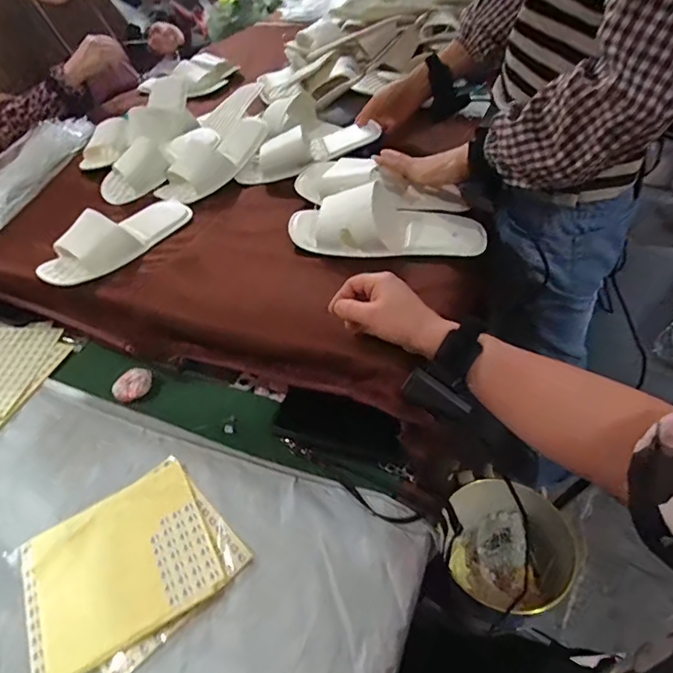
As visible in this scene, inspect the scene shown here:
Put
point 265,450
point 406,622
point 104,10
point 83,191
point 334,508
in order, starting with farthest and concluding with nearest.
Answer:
point 104,10 → point 83,191 → point 265,450 → point 334,508 → point 406,622

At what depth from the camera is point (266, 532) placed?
510 millimetres

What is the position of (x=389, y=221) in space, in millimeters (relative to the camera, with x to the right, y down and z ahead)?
(73, -160, 674)

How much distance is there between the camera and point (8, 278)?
0.725m

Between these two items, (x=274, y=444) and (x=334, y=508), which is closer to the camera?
(x=334, y=508)

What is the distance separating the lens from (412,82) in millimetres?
825

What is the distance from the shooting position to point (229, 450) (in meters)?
0.583

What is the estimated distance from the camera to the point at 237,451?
58.1cm

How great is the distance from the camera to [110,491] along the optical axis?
0.578 metres

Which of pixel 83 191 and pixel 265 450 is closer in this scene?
pixel 265 450

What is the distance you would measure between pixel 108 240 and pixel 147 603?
1.550ft

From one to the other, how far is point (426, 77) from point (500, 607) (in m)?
0.945

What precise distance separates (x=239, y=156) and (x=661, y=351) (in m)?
0.828

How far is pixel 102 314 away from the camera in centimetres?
68.0

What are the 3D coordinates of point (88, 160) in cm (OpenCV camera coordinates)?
(-48.4, -34.5, 94.7)

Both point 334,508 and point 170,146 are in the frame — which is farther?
point 170,146

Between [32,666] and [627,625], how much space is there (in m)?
0.994

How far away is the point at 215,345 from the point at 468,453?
0.788 meters

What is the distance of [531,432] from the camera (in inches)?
18.04

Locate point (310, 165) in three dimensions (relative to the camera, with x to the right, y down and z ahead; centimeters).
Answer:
(-4.4, -28.9, 81.9)

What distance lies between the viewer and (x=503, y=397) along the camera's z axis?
0.466 meters

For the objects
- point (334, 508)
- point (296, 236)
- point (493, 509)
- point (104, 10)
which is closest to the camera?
point (334, 508)

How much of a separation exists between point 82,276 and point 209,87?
0.747 metres
